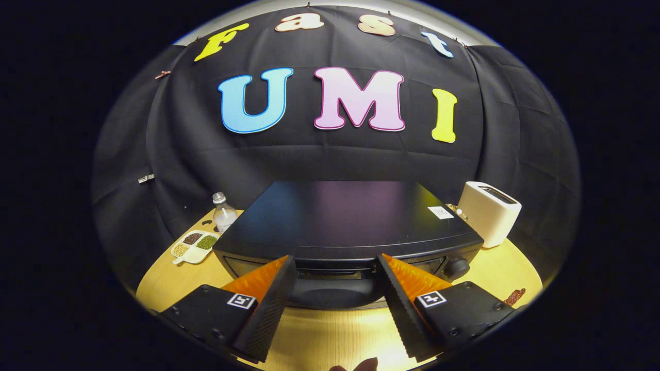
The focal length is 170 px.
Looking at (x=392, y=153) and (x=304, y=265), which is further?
(x=392, y=153)

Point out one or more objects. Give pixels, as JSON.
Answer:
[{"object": "toaster", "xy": [489, 212]}]

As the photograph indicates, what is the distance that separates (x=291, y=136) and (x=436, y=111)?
63.6 cm

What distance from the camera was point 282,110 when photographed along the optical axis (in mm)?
542

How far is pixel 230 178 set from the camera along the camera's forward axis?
633 mm

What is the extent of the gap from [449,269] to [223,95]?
0.902m

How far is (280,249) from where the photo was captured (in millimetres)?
156

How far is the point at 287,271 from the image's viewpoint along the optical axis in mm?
114

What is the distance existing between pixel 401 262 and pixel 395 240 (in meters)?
0.049

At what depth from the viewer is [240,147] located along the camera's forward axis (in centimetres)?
58.7

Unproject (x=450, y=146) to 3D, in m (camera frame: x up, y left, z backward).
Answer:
(0.252, -0.548, -0.635)

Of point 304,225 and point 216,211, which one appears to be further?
point 216,211

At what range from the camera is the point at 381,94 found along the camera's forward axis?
0.529 m

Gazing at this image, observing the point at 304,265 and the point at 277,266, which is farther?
the point at 304,265

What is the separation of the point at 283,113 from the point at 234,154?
0.925ft

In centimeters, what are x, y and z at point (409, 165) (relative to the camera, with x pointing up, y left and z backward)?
(13.1, -31.7, -66.3)

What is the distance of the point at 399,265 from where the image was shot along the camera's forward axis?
4.54 inches

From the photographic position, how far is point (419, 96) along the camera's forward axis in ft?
1.756
